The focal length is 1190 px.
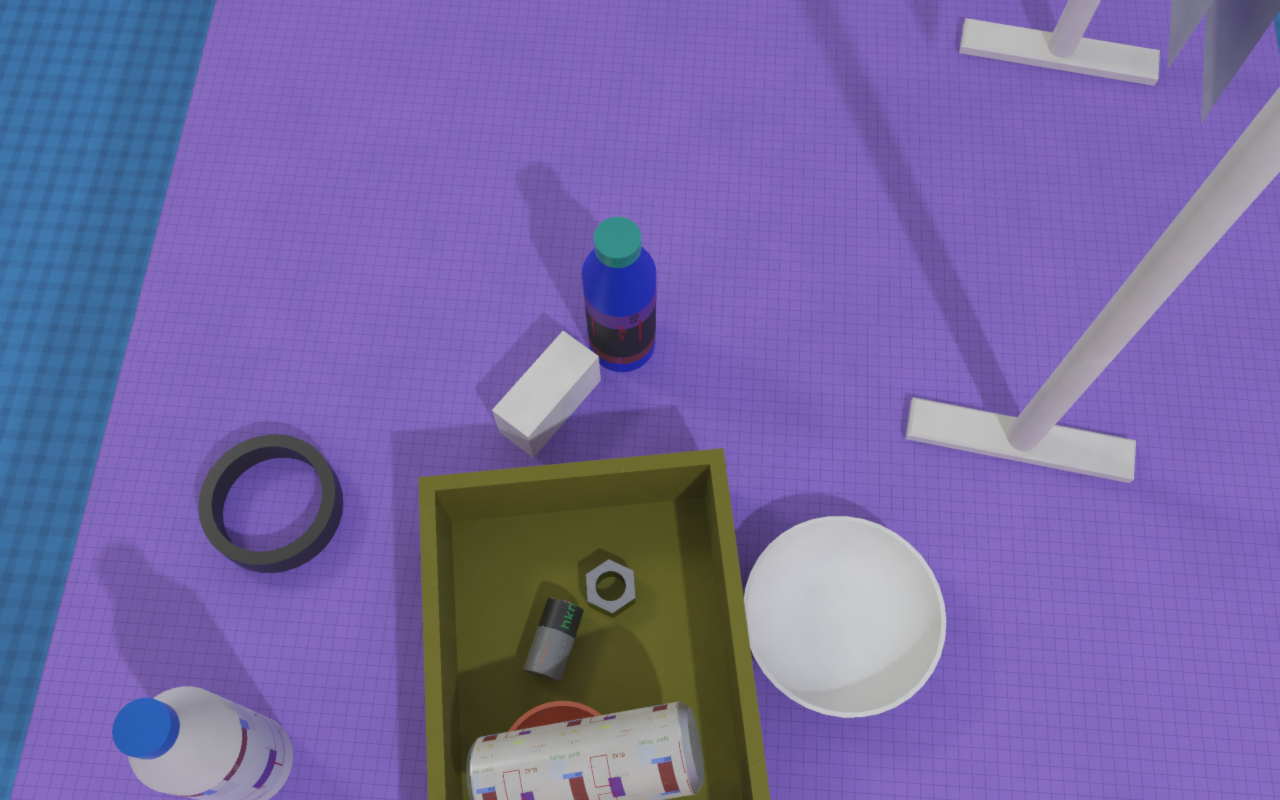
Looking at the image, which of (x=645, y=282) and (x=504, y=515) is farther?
(x=504, y=515)

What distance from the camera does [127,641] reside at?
807mm

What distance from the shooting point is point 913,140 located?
95.6cm

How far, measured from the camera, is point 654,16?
100.5cm

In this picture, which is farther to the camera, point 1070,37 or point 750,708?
point 1070,37

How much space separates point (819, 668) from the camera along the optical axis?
794 millimetres

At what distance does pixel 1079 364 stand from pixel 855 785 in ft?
0.997

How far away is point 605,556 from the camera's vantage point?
0.825 meters

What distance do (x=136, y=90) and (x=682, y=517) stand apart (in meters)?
1.587

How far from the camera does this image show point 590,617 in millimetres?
809

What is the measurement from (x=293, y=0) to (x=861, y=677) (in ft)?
2.374

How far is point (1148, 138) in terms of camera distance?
95.6cm

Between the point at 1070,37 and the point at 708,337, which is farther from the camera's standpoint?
the point at 1070,37

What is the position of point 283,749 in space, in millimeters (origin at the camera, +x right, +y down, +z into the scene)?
(-228, 223, 758)

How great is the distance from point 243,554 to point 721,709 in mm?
339

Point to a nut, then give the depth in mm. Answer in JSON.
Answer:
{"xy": [602, 574], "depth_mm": 806}

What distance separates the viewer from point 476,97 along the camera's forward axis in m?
0.975

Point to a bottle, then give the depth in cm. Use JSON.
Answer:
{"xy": [203, 746], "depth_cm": 64.4}

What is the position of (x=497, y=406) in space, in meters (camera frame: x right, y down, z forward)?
(-0.099, 0.005, 0.825)
